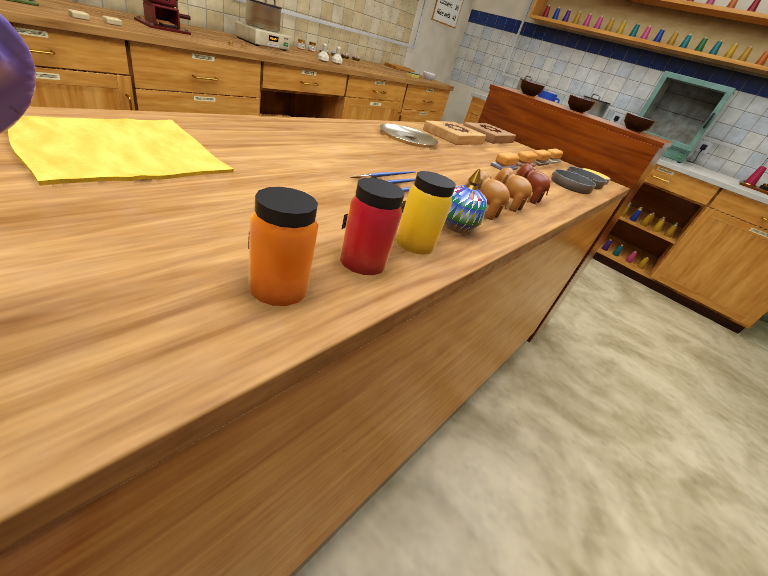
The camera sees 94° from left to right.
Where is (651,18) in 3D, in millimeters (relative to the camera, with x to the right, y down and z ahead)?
(2127, -2143, 2878)

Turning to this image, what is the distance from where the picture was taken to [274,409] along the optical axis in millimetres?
363

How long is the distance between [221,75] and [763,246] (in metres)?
3.48

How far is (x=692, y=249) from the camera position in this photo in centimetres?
263.7

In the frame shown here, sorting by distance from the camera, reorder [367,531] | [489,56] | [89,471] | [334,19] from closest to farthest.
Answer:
[89,471]
[367,531]
[334,19]
[489,56]

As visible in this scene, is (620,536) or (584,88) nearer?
(620,536)

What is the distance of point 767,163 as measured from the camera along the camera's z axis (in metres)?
2.70

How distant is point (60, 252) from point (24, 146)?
28.8 cm

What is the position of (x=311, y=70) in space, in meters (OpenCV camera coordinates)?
(-0.442, -1.325, 2.205)

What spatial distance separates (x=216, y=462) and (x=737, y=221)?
3.34m

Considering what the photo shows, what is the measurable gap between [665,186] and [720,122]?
0.79 meters

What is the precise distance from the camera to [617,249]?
303.4 centimetres

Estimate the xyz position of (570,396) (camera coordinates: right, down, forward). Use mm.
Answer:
(870, 506, 1688)

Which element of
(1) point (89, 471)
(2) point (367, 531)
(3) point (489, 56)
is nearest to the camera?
(1) point (89, 471)

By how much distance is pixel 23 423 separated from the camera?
0.24 metres

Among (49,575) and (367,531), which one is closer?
(49,575)

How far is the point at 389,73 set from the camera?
2.79 m

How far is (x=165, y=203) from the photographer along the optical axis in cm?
50.4

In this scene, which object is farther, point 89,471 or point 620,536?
point 620,536

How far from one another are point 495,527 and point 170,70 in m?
2.29

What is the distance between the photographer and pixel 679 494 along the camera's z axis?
55.04 inches

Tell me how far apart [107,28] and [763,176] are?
13.707 ft

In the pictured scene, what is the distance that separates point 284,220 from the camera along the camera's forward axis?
337mm
